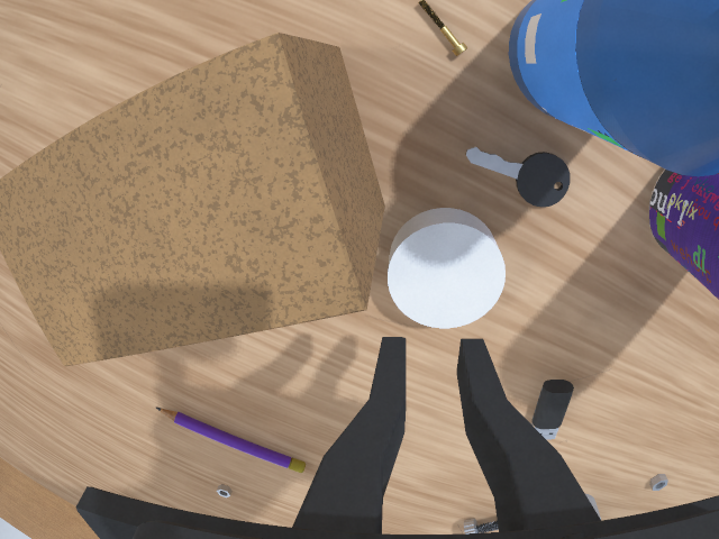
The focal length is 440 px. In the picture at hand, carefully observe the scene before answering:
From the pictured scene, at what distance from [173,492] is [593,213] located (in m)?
0.355

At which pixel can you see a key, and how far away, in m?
[529, 174], 0.167 m

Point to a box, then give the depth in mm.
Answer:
(198, 208), 101 mm

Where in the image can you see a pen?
(234, 441)

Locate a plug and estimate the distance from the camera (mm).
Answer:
[552, 407], 210 mm

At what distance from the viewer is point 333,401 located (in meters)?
0.236

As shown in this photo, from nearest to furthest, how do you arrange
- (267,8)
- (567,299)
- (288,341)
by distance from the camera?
(267,8) → (567,299) → (288,341)

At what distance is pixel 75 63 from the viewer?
16.6cm

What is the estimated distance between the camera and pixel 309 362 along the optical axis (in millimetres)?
225

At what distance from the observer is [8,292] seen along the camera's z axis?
234mm

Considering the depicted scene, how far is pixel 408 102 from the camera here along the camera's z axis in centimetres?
16.3

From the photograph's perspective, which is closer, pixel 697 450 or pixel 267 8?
pixel 267 8

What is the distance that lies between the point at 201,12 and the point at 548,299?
0.202 metres

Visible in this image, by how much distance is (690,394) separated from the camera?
0.701ft

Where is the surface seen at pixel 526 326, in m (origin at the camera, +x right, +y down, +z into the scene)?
(0.081, 0.028, 0.202)

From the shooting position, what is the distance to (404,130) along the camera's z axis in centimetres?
16.9

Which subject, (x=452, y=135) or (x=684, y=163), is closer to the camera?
(x=684, y=163)

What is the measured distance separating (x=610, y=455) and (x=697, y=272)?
16.8cm

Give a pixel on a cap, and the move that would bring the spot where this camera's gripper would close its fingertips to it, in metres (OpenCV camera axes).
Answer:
(445, 268), offset (0.015, -0.023, 0.059)

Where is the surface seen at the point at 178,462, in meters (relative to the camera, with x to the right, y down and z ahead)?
(-0.136, 0.140, 0.284)

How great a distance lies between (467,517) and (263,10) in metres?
0.333

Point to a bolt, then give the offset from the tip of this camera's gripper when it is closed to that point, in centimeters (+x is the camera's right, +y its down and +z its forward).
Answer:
(444,29), offset (1.1, -11.3, 3.1)

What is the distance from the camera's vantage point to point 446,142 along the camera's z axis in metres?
0.169
